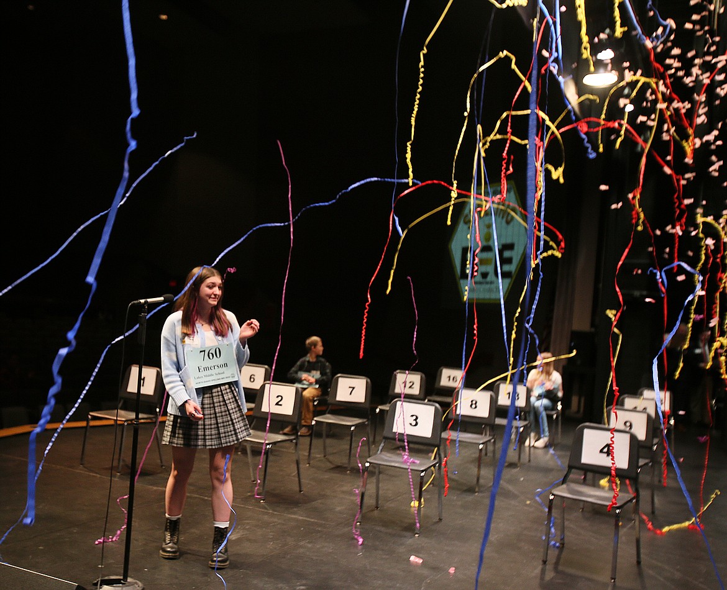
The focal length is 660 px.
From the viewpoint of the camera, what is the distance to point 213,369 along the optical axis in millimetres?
3012

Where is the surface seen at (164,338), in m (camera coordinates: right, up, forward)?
(-0.90, -0.20, 2.97)

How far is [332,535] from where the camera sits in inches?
147

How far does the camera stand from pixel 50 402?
249 centimetres

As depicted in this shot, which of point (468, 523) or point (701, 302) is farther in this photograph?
point (701, 302)

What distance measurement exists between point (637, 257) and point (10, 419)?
782cm

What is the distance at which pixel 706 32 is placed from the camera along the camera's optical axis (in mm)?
6543

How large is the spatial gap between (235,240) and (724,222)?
6110 mm

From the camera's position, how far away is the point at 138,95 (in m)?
7.47

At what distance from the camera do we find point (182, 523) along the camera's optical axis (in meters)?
3.82

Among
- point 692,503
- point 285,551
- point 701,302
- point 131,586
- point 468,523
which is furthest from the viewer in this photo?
point 701,302

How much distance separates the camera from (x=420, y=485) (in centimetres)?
399

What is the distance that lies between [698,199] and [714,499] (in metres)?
4.85

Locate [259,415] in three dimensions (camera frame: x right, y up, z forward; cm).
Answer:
(-80, -92, 503)

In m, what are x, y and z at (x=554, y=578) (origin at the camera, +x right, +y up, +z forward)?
(0.96, -1.42, 3.28)

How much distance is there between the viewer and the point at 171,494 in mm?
3092

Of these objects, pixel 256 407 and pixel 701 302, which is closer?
pixel 256 407

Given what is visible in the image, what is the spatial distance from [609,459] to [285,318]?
229 inches

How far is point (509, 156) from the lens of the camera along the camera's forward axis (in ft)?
28.4

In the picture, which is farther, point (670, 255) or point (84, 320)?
point (670, 255)

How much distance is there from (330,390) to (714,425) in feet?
18.1

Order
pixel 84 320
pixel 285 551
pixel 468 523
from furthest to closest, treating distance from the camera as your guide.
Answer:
pixel 84 320
pixel 468 523
pixel 285 551

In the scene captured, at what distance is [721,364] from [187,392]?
764 cm
